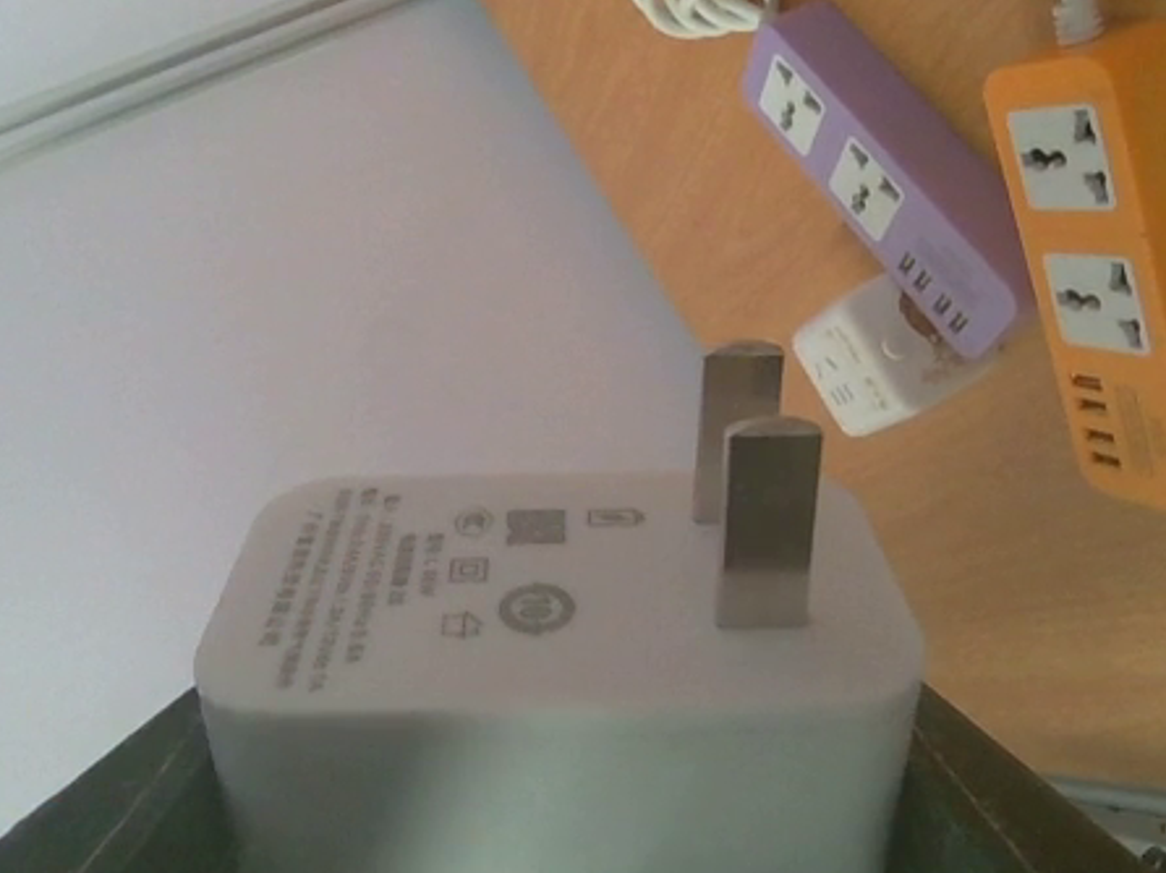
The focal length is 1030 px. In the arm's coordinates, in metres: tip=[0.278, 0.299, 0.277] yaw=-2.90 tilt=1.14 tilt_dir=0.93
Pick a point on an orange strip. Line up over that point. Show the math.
Orange strip: at (1120, 257)
Where the gripper would land: right of the image
Gap right in the image ≈ -0.054 m
Gap up in the image ≈ -0.162 m
Image right, in the arm's axes = (cos(yaw), sin(yaw)) = (cos(-2.90), sin(-2.90)) = (-0.971, -0.239)
Image up, in the arm's axes = (-sin(yaw), cos(yaw)) = (0.239, -0.971)
Move = gap right × image right + gap up × image up = -0.054 × (-0.971, -0.239) + (-0.162) × (0.239, -0.971) = (0.014, 0.170) m
Goal = tip + move = (0.278, 0.299) + (0.014, 0.170) = (0.292, 0.469) m
Distance to move = √(0.014² + 0.170²) = 0.171 m
Already lined up (within 0.02 m)? 0.171 ≥ 0.02, so no
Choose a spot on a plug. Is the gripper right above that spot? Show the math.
Plug: at (545, 652)
Where the gripper would land: right of the image
Gap right in the image ≈ -0.001 m
Gap up in the image ≈ 0.026 m
Image right, in the arm's axes = (cos(yaw), sin(yaw)) = (cos(-2.90), sin(-2.90)) = (-0.971, -0.239)
Image up, in the arm's axes = (-sin(yaw), cos(yaw)) = (0.239, -0.971)
Move = gap right × image right + gap up × image up = -0.001 × (-0.971, -0.239) + 0.026 × (0.239, -0.971) = (0.007, -0.025) m
Goal = tip + move = (0.278, 0.299) + (0.007, -0.025) = (0.285, 0.274) m
Distance to move = √(0.007² + (-0.025)²) = 0.026 m
Lined up (within 0.02 m)? 0.026 ≥ 0.02, so no
